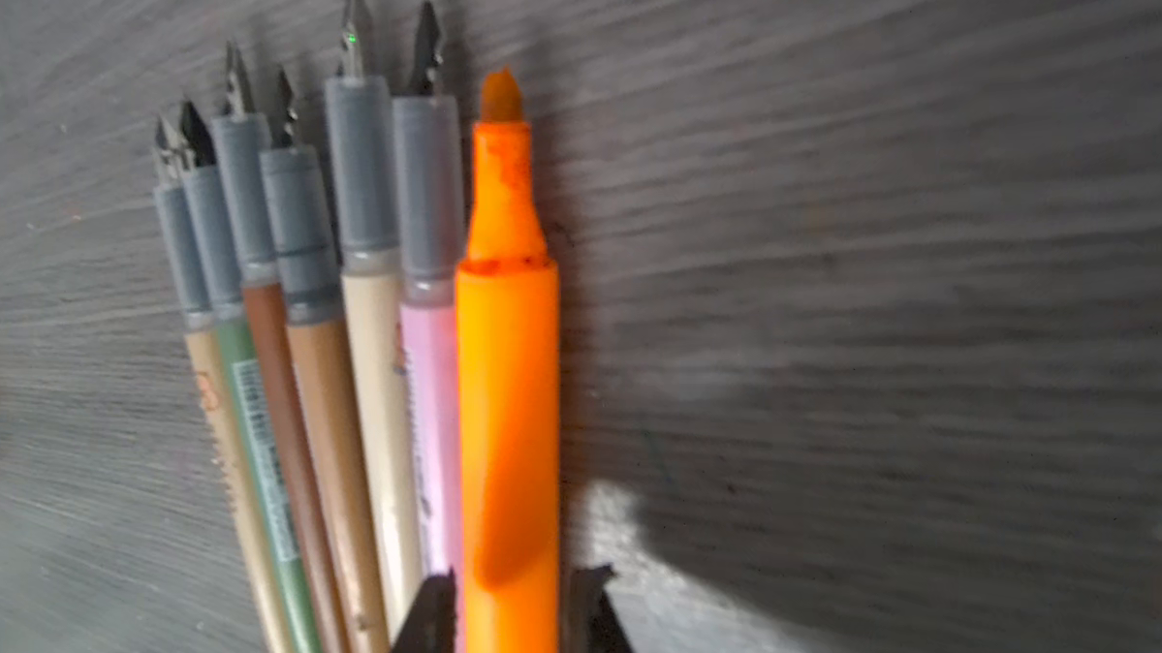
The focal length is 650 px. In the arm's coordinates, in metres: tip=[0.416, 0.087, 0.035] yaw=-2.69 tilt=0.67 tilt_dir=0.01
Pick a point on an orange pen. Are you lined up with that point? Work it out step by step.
Orange pen: at (507, 270)
Going straight down, the gripper lands at: (526, 588)
Gap right in the picture ≈ -0.002 m
Gap up in the picture ≈ 0.046 m
Picture right, in the arm's axes = (cos(yaw), sin(yaw)) = (cos(-2.69), sin(-2.69)) = (-0.900, -0.436)
Picture up, in the arm's axes = (-sin(yaw), cos(yaw)) = (0.436, -0.900)
Move = gap right * picture right + gap up * picture up = -0.002 * (-0.900, -0.436) + 0.046 * (0.436, -0.900) = (0.022, -0.041) m
Goal = tip + move = (0.416, 0.087) + (0.022, -0.041) = (0.438, 0.046) m
Length of the move = sqrt(0.022^2 + (-0.041)^2) = 0.047 m
Lined up (within 0.02 m)? 0.047 >= 0.02, so no
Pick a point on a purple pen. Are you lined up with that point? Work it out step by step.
Purple pen: at (429, 182)
Going straight down, the gripper lands at: (526, 588)
Gap right in the picture ≈ -0.019 m
Gap up in the picture ≈ 0.056 m
Picture right, in the arm's axes = (cos(yaw), sin(yaw)) = (cos(-2.69), sin(-2.69)) = (-0.900, -0.436)
Picture up, in the arm's axes = (-sin(yaw), cos(yaw)) = (0.436, -0.900)
Move = gap right * picture right + gap up * picture up = -0.019 * (-0.900, -0.436) + 0.056 * (0.436, -0.900) = (0.042, -0.042) m
Goal = tip + move = (0.416, 0.087) + (0.042, -0.042) = (0.458, 0.045) m
Length of the move = sqrt(0.042^2 + (-0.042)^2) = 0.059 m
Lined up (within 0.02 m)? 0.059 >= 0.02, so no
